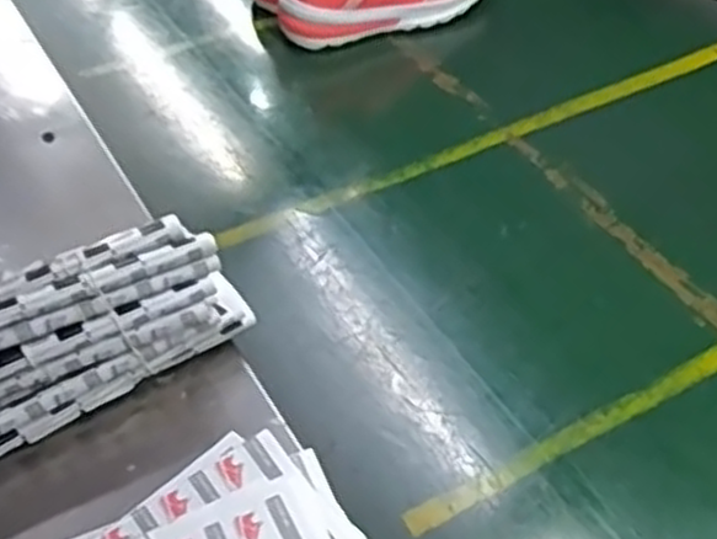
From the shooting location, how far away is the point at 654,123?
950mm

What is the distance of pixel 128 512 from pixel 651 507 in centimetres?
36.7

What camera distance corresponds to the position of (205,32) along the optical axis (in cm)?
112.3

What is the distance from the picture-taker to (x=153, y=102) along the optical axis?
1021 mm

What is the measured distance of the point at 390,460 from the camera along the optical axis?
65.5cm

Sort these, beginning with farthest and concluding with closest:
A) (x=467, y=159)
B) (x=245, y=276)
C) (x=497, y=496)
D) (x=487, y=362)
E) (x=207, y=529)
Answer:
1. (x=467, y=159)
2. (x=245, y=276)
3. (x=487, y=362)
4. (x=497, y=496)
5. (x=207, y=529)

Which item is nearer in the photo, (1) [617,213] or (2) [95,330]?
(2) [95,330]

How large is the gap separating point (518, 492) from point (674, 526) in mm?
114

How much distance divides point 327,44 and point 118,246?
20.22 inches

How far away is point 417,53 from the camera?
1.079 meters

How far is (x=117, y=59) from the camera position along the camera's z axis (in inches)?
42.82

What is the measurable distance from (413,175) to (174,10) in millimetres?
465

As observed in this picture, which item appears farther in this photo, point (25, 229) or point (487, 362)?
point (25, 229)

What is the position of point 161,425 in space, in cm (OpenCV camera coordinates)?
(-15.6, 12.5, 70.5)

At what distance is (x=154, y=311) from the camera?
653 millimetres

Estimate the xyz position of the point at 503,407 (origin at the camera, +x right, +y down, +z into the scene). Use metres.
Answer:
(0.116, 0.111, 0.689)

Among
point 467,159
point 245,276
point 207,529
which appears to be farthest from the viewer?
point 467,159

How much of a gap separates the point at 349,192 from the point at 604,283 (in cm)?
26.8

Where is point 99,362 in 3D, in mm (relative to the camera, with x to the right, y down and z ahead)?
(-186, 68, 647)

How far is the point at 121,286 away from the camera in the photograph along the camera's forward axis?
2.136 ft

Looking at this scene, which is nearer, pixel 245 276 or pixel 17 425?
pixel 17 425

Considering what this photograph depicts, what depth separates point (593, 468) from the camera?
2.096 feet

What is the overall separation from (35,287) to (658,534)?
477 millimetres
